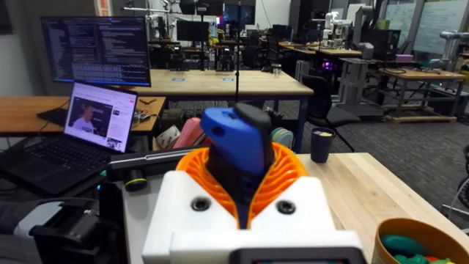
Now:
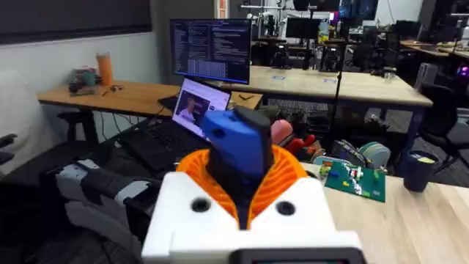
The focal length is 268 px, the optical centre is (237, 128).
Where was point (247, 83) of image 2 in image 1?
[149, 85]
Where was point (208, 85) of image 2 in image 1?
[108, 87]
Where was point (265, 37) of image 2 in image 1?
[157, 39]
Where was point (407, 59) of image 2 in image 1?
[285, 57]
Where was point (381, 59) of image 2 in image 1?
[265, 59]
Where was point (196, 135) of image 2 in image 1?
[101, 146]
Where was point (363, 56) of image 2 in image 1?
[252, 56]
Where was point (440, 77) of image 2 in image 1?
[312, 71]
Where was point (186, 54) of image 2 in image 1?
[69, 57]
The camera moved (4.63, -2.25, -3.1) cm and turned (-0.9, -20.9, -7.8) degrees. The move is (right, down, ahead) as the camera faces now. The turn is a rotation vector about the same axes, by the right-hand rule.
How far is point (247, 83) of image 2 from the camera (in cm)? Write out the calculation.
In image 1: (149, 85)
Lens distortion: small
Without the rotation = (149, 85) rotated by (0.9, 20.9, 7.8) degrees = (256, 78)
Shift in x = 256 - 247 = 9 px, too small to triangulate
Depth ~ 155.6 cm
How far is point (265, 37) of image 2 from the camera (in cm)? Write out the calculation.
In image 1: (157, 39)
Lens distortion: small
Without the rotation = (157, 39) rotated by (0.9, 20.9, 7.8) degrees = (269, 34)
Shift in x = 269 - 265 = 4 px, too small to triangulate
Depth ~ 405.3 cm
